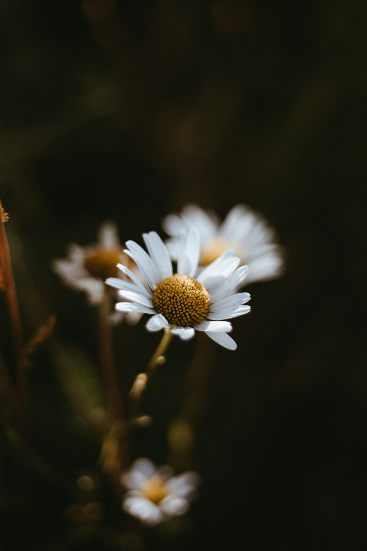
### whats closer to the camera the yellow pollen disc at pixel (181,300) or the flower stem at pixel (109,362)
A) the flower stem B) the yellow pollen disc
B) the yellow pollen disc

### Which lies at a shorter distance from the camera: the background daisy at pixel (228,236) or the daisy flower at pixel (183,289)?
A) the background daisy B) the daisy flower
B) the daisy flower

### If I drew a straight line from the yellow pollen disc at pixel (181,300) to the flower stem at pixel (109,362), how long would it be?
A) 45 millimetres B) 23 millimetres
A) 45 millimetres

### What is the longest measurement of the daisy flower at pixel (183,289)?
A) 35 millimetres B) 9 millimetres C) 18 millimetres
A) 35 millimetres

### The yellow pollen disc at pixel (181,300): how wide, in mm?
14 millimetres.

### Work out how long the background daisy at pixel (228,236) is.
A) 85 millimetres B) 23 millimetres C) 44 millimetres
C) 44 millimetres

